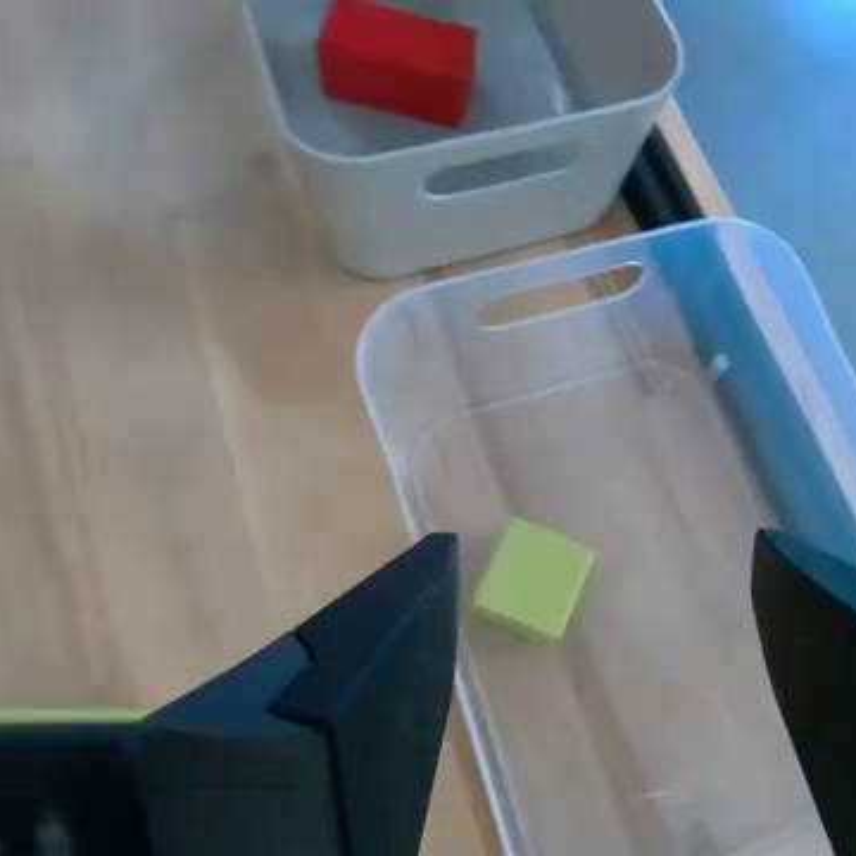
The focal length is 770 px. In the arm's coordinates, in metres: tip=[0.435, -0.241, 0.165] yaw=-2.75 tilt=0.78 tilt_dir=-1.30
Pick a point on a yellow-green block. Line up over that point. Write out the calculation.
Yellow-green block: pixel (540, 562)
Spot straight below the gripper: (515, 682)
Offset right in the image ≈ 0.005 m
Offset up in the image ≈ 0.036 m
Image right, in the arm's axes = (cos(yaw), sin(yaw)) = (cos(-2.75), sin(-2.75)) = (-0.924, -0.382)
Image up, in the arm's axes = (-sin(yaw), cos(yaw)) = (0.382, -0.924)
Move = offset right × image right + offset up × image up = 0.005 × (-0.924, -0.382) + 0.036 × (0.382, -0.924) = (0.009, -0.035) m
New position = tip + move = (0.435, -0.241) + (0.009, -0.035) = (0.444, -0.276) m
Distance to move = √(0.009² + (-0.035)²) = 0.036 m
Already lined up (within 0.02 m)? 0.036 ≥ 0.02, so no
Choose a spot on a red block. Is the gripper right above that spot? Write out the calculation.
Red block: pixel (393, 55)
Spot straight below the gripper: (515, 682)
Offset right in the image ≈ -0.059 m
Offset up in the image ≈ 0.242 m
Image right, in the arm's axes = (cos(yaw), sin(yaw)) = (cos(-2.75), sin(-2.75)) = (-0.924, -0.382)
Image up, in the arm's axes = (-sin(yaw), cos(yaw)) = (0.382, -0.924)
Move = offset right × image right + offset up × image up = -0.059 × (-0.924, -0.382) + 0.242 × (0.382, -0.924) = (0.147, -0.201) m
New position = tip + move = (0.435, -0.241) + (0.147, -0.201) = (0.582, -0.442) m
Distance to move = √(0.147² + (-0.201)²) = 0.249 m
Lined up (within 0.02 m)? 0.249 ≥ 0.02, so no
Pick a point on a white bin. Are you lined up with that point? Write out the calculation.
White bin: pixel (429, 193)
Spot straight below the gripper: (515, 682)
Offset right in the image ≈ -0.038 m
Offset up in the image ≈ 0.153 m
Image right, in the arm's axes = (cos(yaw), sin(yaw)) = (cos(-2.75), sin(-2.75)) = (-0.924, -0.382)
Image up, in the arm's axes = (-sin(yaw), cos(yaw)) = (0.382, -0.924)
Move = offset right × image right + offset up × image up = -0.038 × (-0.924, -0.382) + 0.153 × (0.382, -0.924) = (0.094, -0.127) m
New position = tip + move = (0.435, -0.241) + (0.094, -0.127) = (0.529, -0.368) m
Distance to move = √(0.094² + (-0.127)²) = 0.158 m
Lined up (within 0.02 m)? 0.158 ≥ 0.02, so no
